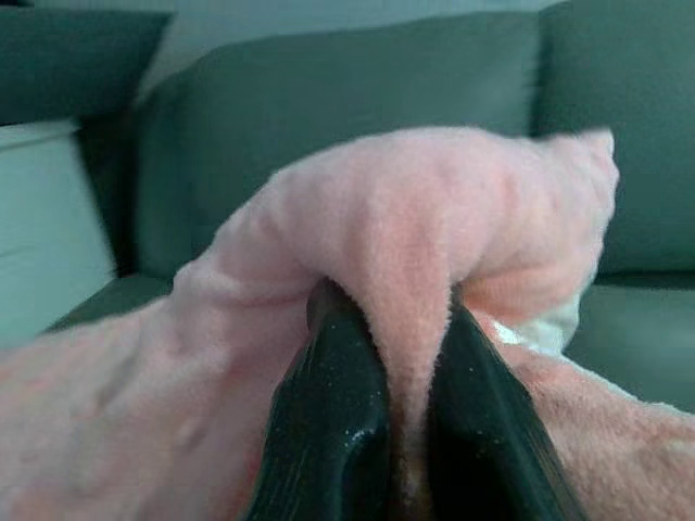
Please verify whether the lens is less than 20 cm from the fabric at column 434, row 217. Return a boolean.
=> True
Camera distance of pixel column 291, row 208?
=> 9.8 cm
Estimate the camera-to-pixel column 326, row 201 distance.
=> 8.6 cm
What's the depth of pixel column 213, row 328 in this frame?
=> 11.9 cm
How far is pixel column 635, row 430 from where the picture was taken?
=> 7.1 cm
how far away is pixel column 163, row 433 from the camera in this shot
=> 11.0 cm
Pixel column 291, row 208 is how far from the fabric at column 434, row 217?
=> 3.6 cm
